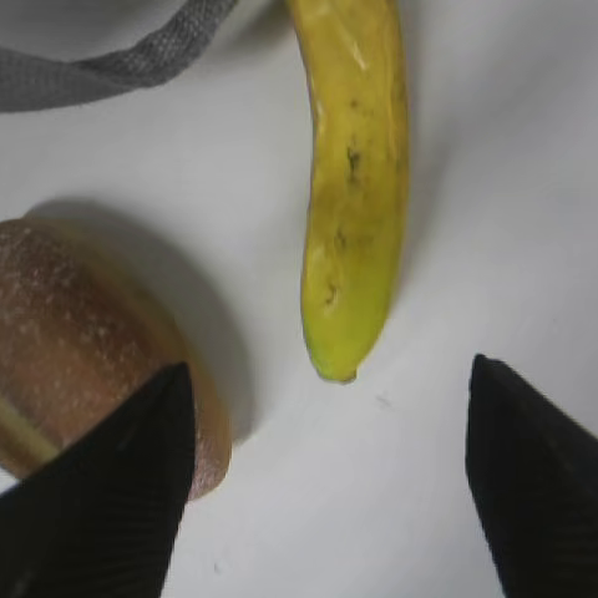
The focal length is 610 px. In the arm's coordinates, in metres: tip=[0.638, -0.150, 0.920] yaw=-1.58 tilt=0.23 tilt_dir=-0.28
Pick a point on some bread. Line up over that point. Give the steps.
Bread: at (49, 338)
Spot straight below the gripper: (309, 295)
Offset right in the picture ≈ -0.079 m
Offset up in the picture ≈ -0.006 m
Picture right, in the arm's axes = (cos(yaw), sin(yaw)) = (cos(-1.58), sin(-1.58)) = (-0.009, -1.000)
Picture up, in the arm's axes = (-sin(yaw), cos(yaw)) = (1.000, -0.009)
Move = offset right × picture right + offset up × picture up = -0.079 × (-0.009, -1.000) + (-0.006) × (1.000, -0.009) = (-0.005, 0.079) m
Target = tip + move = (0.638, -0.150) + (-0.005, 0.079) = (0.633, -0.071) m
Length of the move = √((-0.005)² + 0.079²) = 0.079 m
Lined up to begin with (within 0.02 m)? 0.079 ≥ 0.02, so no
